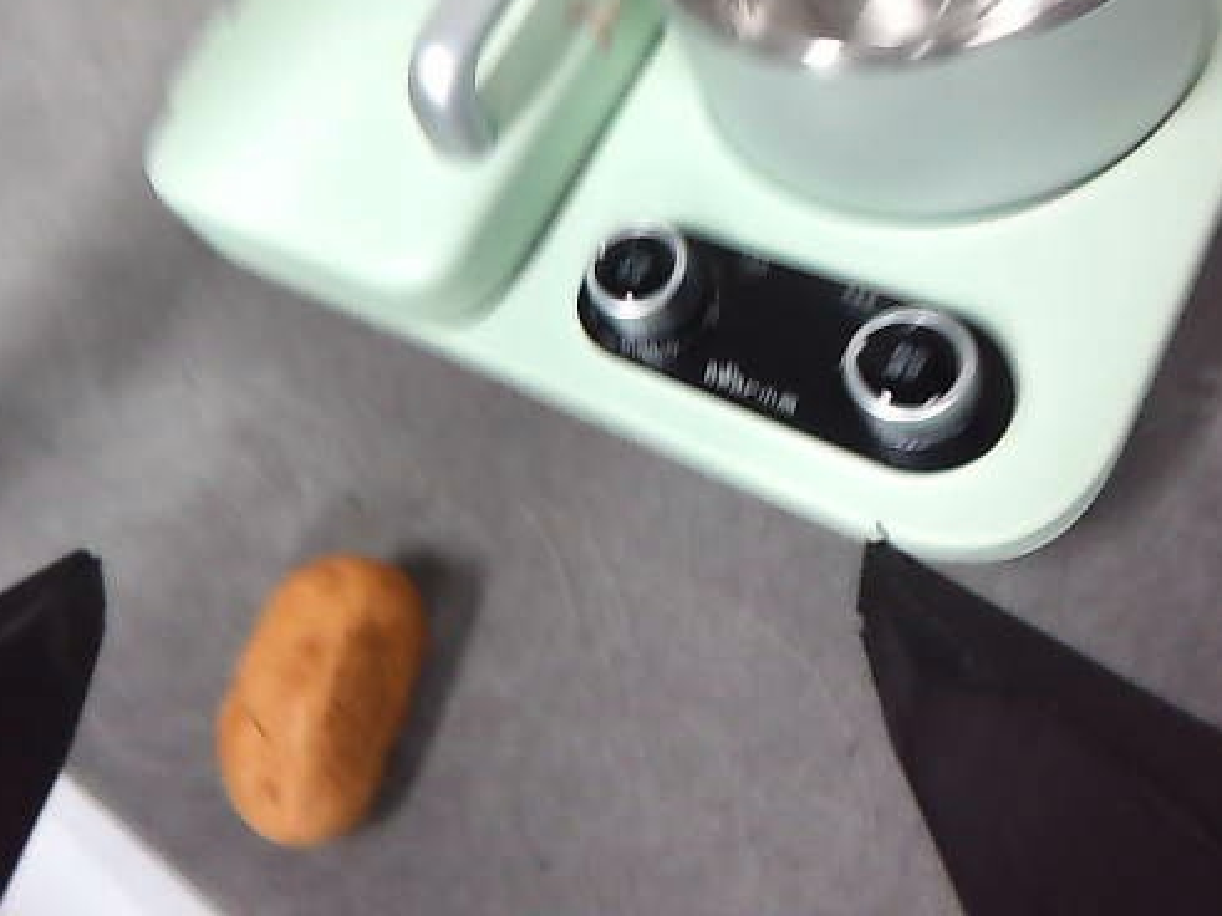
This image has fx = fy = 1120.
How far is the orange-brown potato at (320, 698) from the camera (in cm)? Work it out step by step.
Actual size ≈ 5.7 cm
Opposite edges: (238, 668), (399, 728)
Size in the image = √((399 - 238)² + (728 - 668)²) = 172 px
Depth = focal length · actual size / size in the image = 1120 · 5.7 / 172 = 37.1 cm
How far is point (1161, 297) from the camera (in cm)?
30.1
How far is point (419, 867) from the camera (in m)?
0.368
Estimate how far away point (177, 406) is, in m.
0.496
